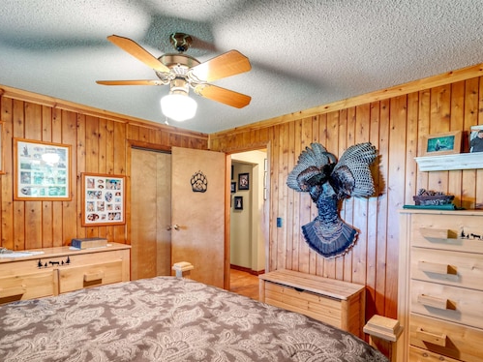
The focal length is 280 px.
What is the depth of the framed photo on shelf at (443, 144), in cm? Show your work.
Opposite edges: (425, 144), (461, 141)
True span ~ 27.6 cm
Span in the image = sqrt((461 - 425)**2 + (144 - 141)**2) = 36 px
Distance from the camera = focal length * true span / span in the image = 280 * 27.6 / 36 = 214.7 cm
